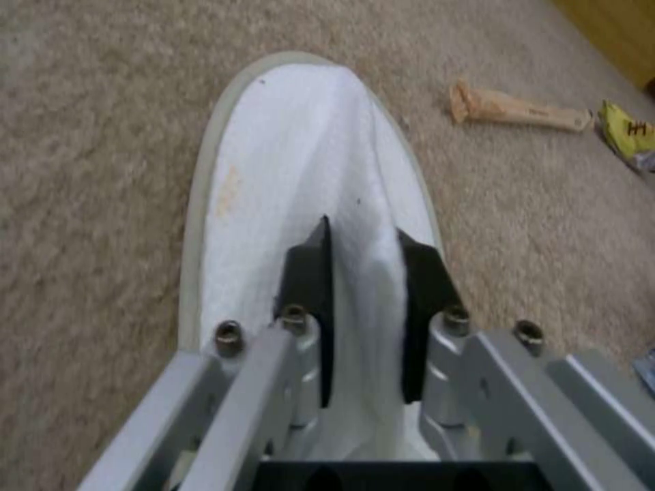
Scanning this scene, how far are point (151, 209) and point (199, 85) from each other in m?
0.06

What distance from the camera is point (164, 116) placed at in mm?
140

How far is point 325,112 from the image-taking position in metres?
0.15

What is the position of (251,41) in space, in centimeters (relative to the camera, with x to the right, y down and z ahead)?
(-4.3, -8.3, 18.1)

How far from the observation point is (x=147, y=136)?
5.22 inches

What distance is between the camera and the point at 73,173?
0.11m

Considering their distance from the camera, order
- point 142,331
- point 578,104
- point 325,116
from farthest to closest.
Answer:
point 578,104, point 325,116, point 142,331

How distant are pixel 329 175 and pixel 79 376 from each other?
9.7 centimetres

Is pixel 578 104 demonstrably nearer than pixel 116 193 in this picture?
No

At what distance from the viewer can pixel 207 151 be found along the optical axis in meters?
0.13

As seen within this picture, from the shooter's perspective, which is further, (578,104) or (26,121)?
(578,104)

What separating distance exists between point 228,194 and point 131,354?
5.4cm

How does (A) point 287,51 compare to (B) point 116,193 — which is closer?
(B) point 116,193

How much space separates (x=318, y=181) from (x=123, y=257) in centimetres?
7.4

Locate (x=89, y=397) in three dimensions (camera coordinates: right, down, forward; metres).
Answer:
(-0.069, 0.033, 0.094)

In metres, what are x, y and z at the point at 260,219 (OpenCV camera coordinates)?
(-0.027, -0.008, 0.130)

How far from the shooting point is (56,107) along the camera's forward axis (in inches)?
4.69

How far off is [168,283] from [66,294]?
0.094 feet

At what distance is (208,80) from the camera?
0.514 ft

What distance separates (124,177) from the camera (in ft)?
0.40

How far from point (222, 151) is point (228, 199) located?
1.8 centimetres

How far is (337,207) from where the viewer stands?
13.0 cm

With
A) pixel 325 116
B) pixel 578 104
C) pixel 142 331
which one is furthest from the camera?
pixel 578 104
